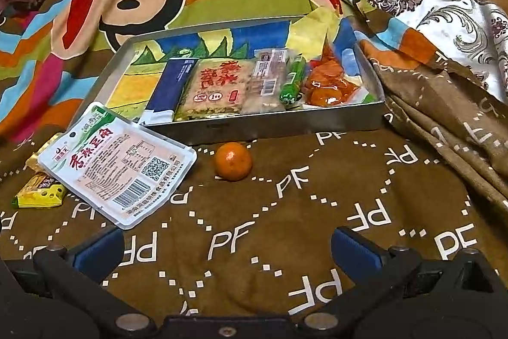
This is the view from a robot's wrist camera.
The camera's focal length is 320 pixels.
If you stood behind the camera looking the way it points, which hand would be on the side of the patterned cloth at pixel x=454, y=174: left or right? right
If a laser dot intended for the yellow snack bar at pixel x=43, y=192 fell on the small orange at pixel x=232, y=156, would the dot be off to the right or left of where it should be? right
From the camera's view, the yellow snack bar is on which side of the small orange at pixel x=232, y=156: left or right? left
